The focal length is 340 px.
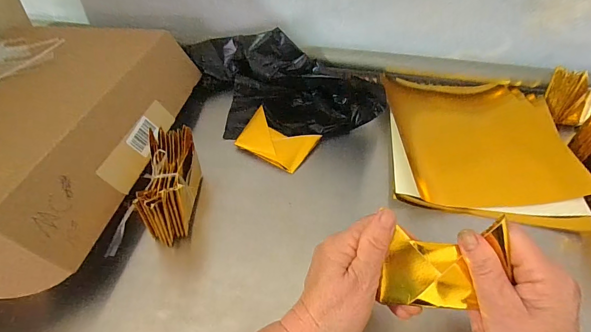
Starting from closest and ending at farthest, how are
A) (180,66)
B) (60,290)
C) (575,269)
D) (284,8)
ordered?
(575,269), (180,66), (284,8), (60,290)

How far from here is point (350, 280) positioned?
254mm

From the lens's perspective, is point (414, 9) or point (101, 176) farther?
point (414, 9)

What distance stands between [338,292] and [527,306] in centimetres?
12.8

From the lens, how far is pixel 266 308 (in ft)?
1.070

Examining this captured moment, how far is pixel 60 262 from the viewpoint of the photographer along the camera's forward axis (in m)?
0.305

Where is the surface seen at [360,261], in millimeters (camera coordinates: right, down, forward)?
(49, 72, 260)

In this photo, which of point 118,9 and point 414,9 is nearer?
point 414,9

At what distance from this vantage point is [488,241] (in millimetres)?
261

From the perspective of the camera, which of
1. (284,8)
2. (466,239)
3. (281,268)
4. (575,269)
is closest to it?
(466,239)

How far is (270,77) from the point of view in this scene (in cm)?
52.4

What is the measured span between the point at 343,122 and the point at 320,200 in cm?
13.5

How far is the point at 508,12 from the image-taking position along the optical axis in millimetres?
525

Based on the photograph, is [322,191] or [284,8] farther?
[284,8]

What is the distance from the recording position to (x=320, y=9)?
573mm

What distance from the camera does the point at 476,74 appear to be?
1.793ft

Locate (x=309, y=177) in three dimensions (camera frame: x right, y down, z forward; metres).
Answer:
(0.018, 0.015, 0.445)

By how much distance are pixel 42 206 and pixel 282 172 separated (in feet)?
0.826

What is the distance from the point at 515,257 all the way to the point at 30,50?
0.625 m

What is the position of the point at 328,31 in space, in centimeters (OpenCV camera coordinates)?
(5.7, -23.1, 59.4)

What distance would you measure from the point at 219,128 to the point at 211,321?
0.900ft

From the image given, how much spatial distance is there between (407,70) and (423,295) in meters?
0.400

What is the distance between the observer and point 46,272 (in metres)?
0.296
